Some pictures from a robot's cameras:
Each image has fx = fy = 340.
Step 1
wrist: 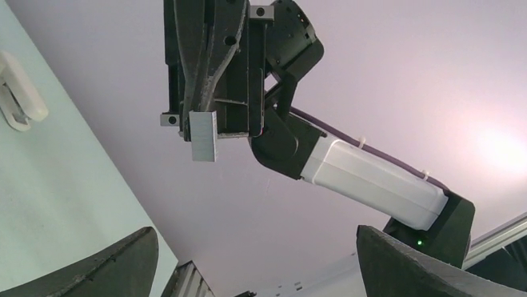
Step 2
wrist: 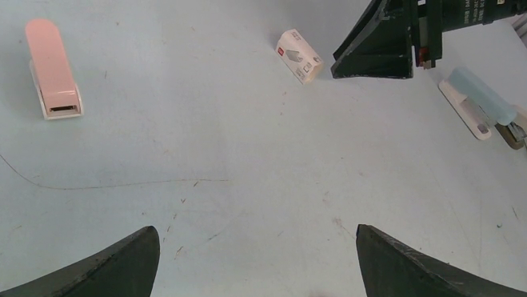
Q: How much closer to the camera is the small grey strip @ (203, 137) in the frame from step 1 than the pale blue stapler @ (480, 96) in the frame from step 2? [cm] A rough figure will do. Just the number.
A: 29
